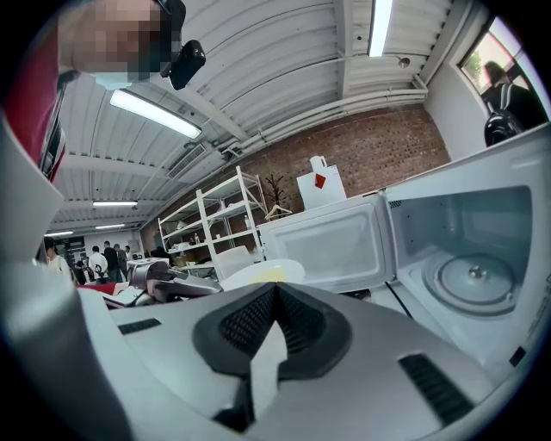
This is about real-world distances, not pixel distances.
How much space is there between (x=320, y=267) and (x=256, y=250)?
1.771 metres

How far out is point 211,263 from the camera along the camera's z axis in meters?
1.948

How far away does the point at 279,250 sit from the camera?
0.336 m

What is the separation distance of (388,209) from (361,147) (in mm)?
2048

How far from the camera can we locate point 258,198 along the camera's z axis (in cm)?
218.1

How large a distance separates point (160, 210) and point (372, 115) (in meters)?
5.748

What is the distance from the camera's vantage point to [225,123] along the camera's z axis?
5.195 feet

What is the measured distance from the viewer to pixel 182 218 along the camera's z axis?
2.765 metres

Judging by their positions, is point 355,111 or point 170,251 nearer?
point 355,111

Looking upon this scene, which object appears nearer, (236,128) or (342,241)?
(342,241)

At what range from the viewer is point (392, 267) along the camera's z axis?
0.722 feet

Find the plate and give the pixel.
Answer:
[258, 274]

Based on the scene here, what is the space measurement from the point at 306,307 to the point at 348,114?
251.6 cm

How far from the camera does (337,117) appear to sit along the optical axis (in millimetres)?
1659

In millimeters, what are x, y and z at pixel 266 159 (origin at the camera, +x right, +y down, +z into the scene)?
(-151, -974, 2173)

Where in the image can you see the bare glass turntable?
(472,279)

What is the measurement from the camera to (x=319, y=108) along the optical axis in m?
1.485

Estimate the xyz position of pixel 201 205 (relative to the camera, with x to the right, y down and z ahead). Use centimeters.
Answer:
(-120.1, -16.3, 194.6)

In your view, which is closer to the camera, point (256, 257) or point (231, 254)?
point (231, 254)
